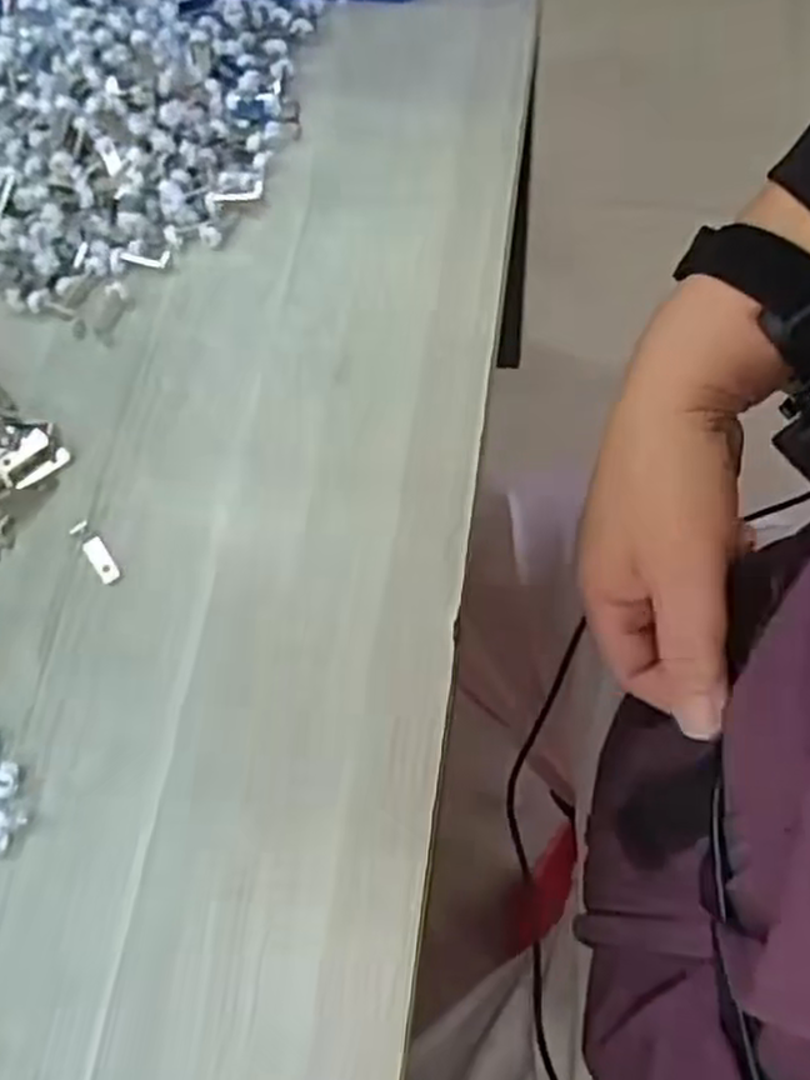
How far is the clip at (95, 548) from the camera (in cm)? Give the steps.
Edges: (76, 523), (116, 583)
True size ≈ 2.5 cm
Size in the image = sqrt((116 - 76)^2 + (583 - 523)^2) = 72 px
Focal length ≈ 860 px
Distance from the camera = focal length * true size / size in the image = 860 * 2.5 / 72 = 29.9 cm
